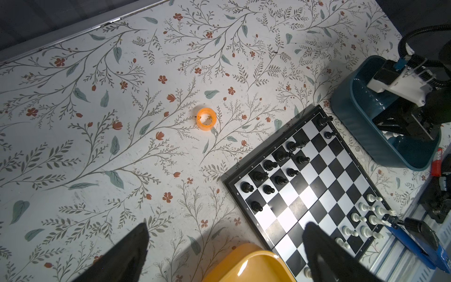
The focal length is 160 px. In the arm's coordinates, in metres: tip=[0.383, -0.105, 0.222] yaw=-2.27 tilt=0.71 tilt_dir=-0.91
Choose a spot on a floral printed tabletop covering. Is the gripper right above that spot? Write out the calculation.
Floral printed tabletop covering: pixel (110, 162)
Going straight down, the gripper lands at: (204, 197)
Error right in the picture: about -0.162 m
Error up in the picture: about 0.059 m
Picture right, in the arm's axes = (cos(yaw), sin(yaw)) = (cos(-2.27), sin(-2.27)) = (-0.644, -0.765)
Picture up, in the arm's axes = (-sin(yaw), cos(yaw)) = (0.765, -0.644)
Move = error right * picture right + error up * picture up = -0.162 * (-0.644, -0.765) + 0.059 * (0.765, -0.644) = (0.149, 0.086) m
Goal = tip + move = (0.383, -0.105) + (0.149, 0.086) = (0.532, -0.019) m
Length of the move = sqrt(0.149^2 + 0.086^2) = 0.172 m
Lined up (within 0.02 m)? 0.172 >= 0.02, so no
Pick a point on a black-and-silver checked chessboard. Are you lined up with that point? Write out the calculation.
Black-and-silver checked chessboard: pixel (321, 196)
Going straight down, the gripper lands at: (204, 197)
Error right in the picture: about 0.241 m
Error up in the picture: about -0.002 m
Picture right, in the arm's axes = (cos(yaw), sin(yaw)) = (cos(-2.27), sin(-2.27)) = (-0.644, -0.765)
Picture up, in the arm's axes = (-sin(yaw), cos(yaw)) = (0.765, -0.644)
Move = error right * picture right + error up * picture up = 0.241 * (-0.644, -0.765) + (-0.002) * (0.765, -0.644) = (-0.157, -0.183) m
Goal = tip + move = (0.383, -0.105) + (-0.157, -0.183) = (0.226, -0.288) m
Length of the move = sqrt((-0.157)^2 + (-0.183)^2) = 0.241 m
Lined up (within 0.02 m)? 0.241 >= 0.02, so no
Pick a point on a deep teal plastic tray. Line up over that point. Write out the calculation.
Deep teal plastic tray: pixel (350, 98)
Going straight down, the gripper lands at: (204, 197)
Error right in the picture: about 0.298 m
Error up in the picture: about 0.184 m
Picture right, in the arm's axes = (cos(yaw), sin(yaw)) = (cos(-2.27), sin(-2.27)) = (-0.644, -0.765)
Picture up, in the arm's axes = (-sin(yaw), cos(yaw)) = (0.765, -0.644)
Move = error right * picture right + error up * picture up = 0.298 * (-0.644, -0.765) + 0.184 * (0.765, -0.644) = (-0.051, -0.346) m
Goal = tip + move = (0.383, -0.105) + (-0.051, -0.346) = (0.332, -0.451) m
Length of the move = sqrt((-0.051)^2 + (-0.346)^2) = 0.350 m
Lined up to begin with (within 0.02 m)? 0.350 >= 0.02, so no
